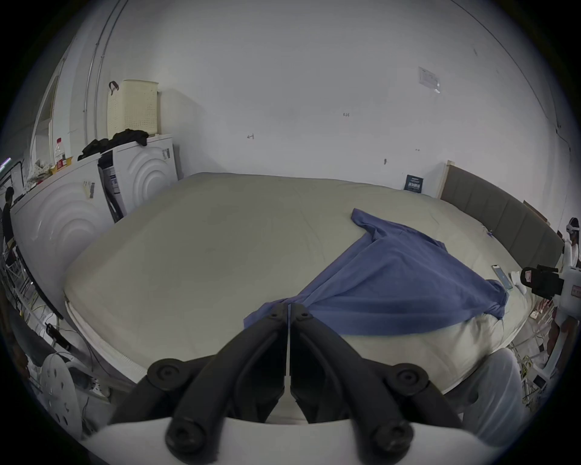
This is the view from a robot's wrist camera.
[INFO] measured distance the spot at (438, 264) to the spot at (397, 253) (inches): 6.4
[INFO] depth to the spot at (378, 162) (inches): 42.1
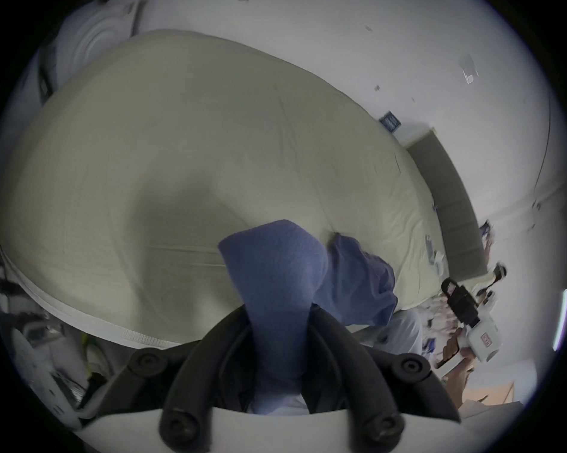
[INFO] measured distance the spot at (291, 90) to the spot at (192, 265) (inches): 23.1
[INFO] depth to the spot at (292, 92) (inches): 17.5
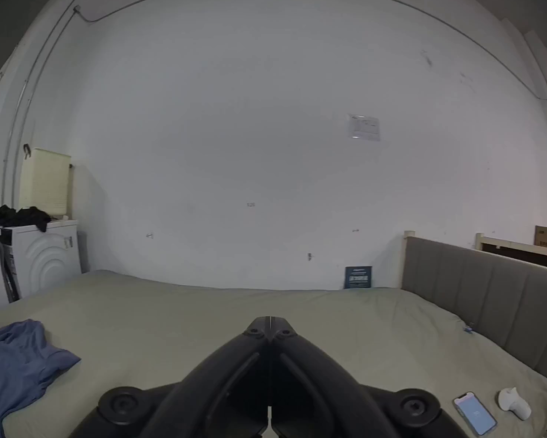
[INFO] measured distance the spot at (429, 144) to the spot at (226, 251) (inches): 59.5
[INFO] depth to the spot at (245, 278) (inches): 45.6
